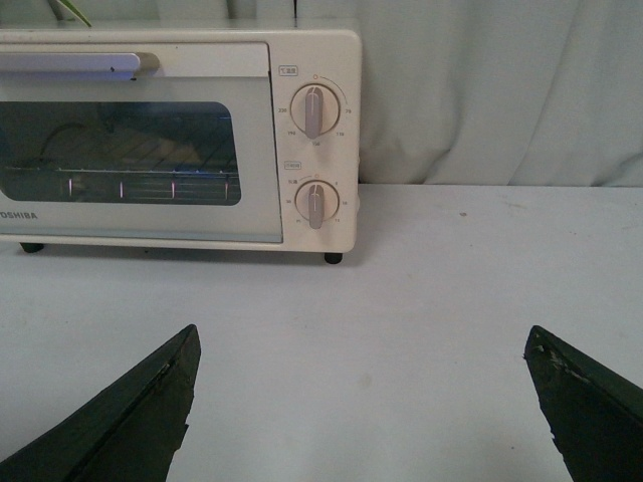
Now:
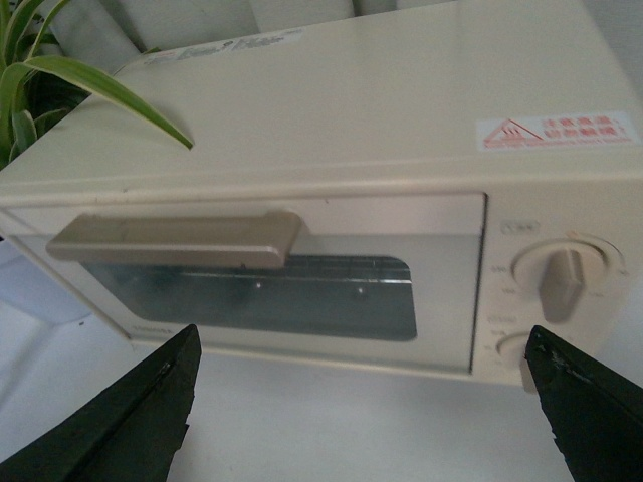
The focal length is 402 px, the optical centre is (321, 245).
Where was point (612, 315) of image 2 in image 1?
[353, 153]
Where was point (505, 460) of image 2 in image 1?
[302, 303]
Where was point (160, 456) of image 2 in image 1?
on the gripper
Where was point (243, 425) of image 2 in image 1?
[88, 294]
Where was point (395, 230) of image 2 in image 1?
[218, 73]
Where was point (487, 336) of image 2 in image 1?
[287, 187]
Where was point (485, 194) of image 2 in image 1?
[266, 42]
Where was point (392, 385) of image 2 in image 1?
[227, 269]
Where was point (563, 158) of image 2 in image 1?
[309, 29]
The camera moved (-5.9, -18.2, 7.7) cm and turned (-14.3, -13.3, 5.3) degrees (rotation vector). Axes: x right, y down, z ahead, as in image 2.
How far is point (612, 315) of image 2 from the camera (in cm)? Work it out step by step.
Same point in image 1: (353, 153)
Lens distortion: small
Without the rotation = (353, 153) rotated by (14.3, 13.3, -5.3) degrees = (444, 23)
Disparity in y = 23 - 315 = -292 px
Pixels from centre = 23 - 245 = -222 px
Depth = (focal length · move down - pixels from centre · move ahead) / disparity = (402 · (-18.2) - (-222) · 7.7) / (-292) = (-7316.4 - (-1709.4)) / (-292) = -5607 / (-292) = 19.2 cm
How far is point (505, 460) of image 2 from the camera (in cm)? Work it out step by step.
Same point in image 1: (302, 303)
Lens distortion: small
Without the rotation = (302, 303) rotated by (14.3, 13.3, -5.3) degrees = (397, 199)
Disparity in y = 199 - 460 = -261 px
Pixels from centre = 199 - 245 = -46 px
Depth = (focal length · move down - pixels from centre · move ahead) / disparity = (402 · (-18.2) - (-46) · 7.7) / (-261) = (-7316.4 - (-354.2)) / (-261) = -6962.2 / (-261) = 26.7 cm
